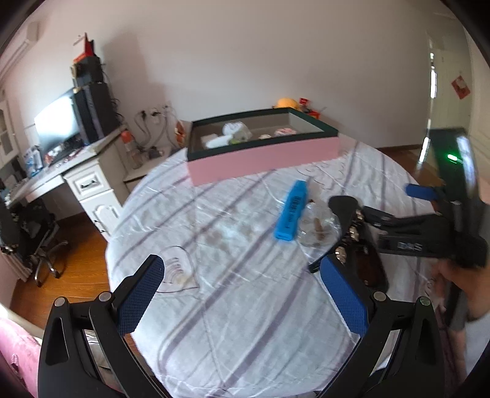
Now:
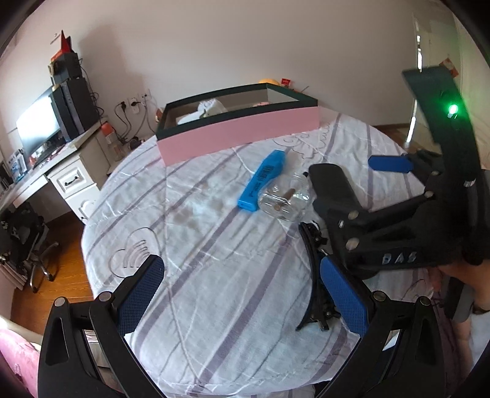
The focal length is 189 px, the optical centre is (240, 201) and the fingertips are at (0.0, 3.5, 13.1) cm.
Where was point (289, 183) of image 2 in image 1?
[314, 214]
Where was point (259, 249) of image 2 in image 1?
[284, 273]
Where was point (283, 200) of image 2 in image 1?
[311, 231]
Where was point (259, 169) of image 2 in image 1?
[288, 200]
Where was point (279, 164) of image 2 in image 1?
[304, 195]
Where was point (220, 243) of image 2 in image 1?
[250, 266]
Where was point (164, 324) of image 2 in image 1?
[196, 335]
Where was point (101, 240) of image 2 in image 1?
[130, 253]
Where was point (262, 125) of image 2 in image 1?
[287, 154]
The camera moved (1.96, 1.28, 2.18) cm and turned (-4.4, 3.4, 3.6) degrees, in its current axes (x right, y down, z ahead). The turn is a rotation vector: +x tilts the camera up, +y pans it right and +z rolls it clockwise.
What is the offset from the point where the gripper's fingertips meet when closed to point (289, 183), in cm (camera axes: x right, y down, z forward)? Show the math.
In image 1: (314, 214)
Lens distortion: too large to triangulate
Estimated depth ≈ 18.8 cm
Right of the camera ≈ 5.0 cm
Down from the camera ≈ -1.9 cm
From the fingertips = (right, down, depth) − fingertips = (5.0, -1.9, 18.8) − (0.0, 3.5, 13.1) = (5.0, -5.4, 5.7) cm
Would closing now pinch that exact spot? no
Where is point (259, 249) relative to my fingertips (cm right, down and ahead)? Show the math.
In image 1: (284, 273)
Lens distortion: too large to triangulate
Estimated depth ≈ 15.2 cm
Right of the camera = (x − centre x) × depth / focal length = (259 − 240) × 15.2 / 189 = 1.5 cm
Down from the camera = (y − centre y) × depth / focal length = (249 − 201) × 15.2 / 189 = 3.9 cm
From the fingertips = (right, down, depth) − fingertips = (1.5, 3.9, 15.2) − (0.0, 3.5, 13.1) = (1.5, 0.4, 2.1) cm
Would closing now pinch that exact spot? no
